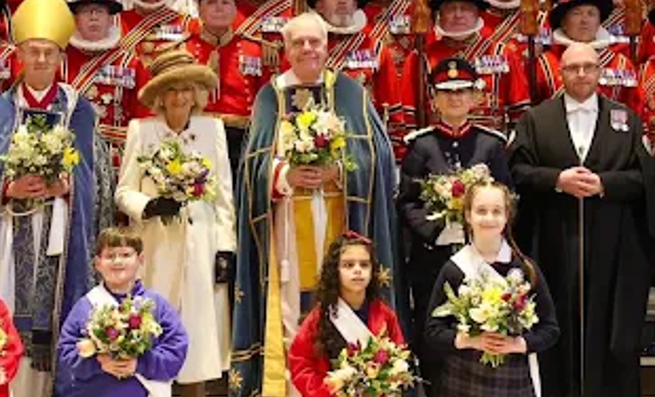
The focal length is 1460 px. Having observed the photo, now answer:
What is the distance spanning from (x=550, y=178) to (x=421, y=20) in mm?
1363

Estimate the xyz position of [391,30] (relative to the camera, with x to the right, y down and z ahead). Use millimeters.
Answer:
(325, -855, 7510)

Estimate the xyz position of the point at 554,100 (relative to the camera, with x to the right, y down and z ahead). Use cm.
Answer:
(95, -41, 625)

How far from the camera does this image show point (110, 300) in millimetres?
5124

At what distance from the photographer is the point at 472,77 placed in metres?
5.95

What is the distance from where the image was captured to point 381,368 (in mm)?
5020

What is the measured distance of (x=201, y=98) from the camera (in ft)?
19.6

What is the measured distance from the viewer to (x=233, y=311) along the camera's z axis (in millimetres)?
6083

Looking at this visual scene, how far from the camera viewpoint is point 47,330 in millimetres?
5800

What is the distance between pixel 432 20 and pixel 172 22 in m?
1.30

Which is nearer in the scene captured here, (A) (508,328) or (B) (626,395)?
(A) (508,328)

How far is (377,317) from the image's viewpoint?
5.23 metres

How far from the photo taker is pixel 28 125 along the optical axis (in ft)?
19.0

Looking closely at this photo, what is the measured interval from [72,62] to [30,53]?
1.25 meters

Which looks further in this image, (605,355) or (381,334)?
(605,355)

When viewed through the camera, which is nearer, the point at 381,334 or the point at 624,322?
the point at 381,334

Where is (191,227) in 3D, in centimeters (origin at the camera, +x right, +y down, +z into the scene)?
(-55, 11, 587)

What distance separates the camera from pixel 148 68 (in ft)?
20.5

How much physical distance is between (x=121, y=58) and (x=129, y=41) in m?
0.11

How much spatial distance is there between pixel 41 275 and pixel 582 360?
2.23m

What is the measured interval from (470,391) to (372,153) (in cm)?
123
